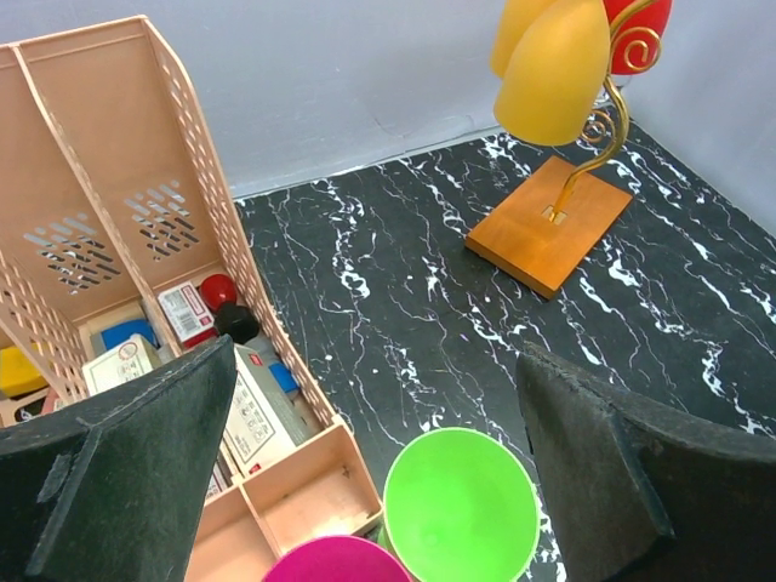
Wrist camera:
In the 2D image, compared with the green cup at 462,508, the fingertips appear higher.
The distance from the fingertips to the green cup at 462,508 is 205 mm.
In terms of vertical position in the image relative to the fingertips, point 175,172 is further up.
